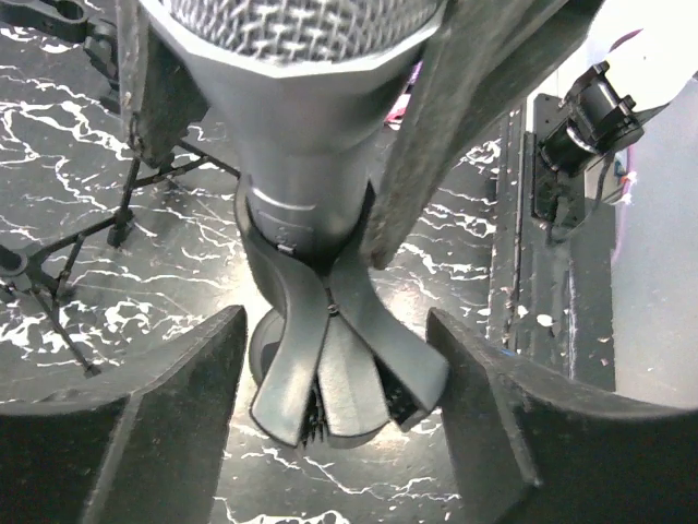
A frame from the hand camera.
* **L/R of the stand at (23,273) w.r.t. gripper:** left
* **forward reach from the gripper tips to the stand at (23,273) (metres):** 0.130
